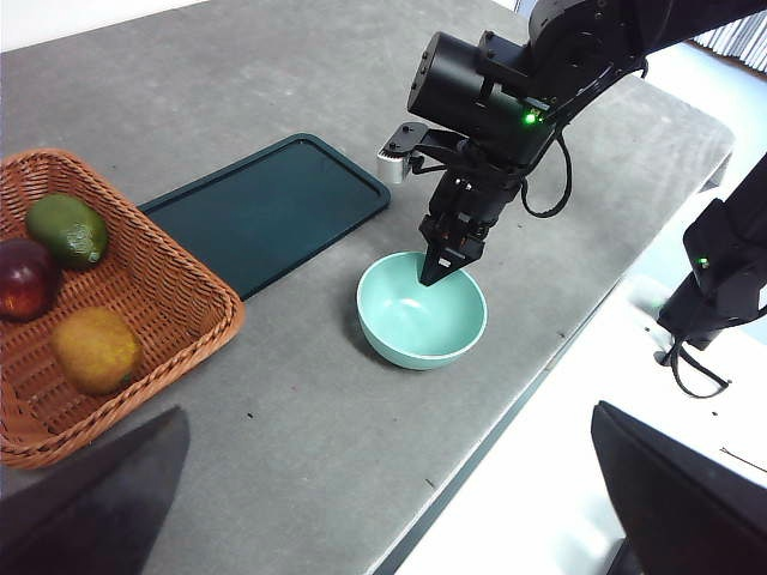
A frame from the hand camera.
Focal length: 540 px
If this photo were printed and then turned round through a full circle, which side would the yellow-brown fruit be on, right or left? left
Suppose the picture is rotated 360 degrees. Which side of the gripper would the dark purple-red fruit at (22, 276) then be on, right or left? left
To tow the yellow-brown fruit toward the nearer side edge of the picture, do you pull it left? yes
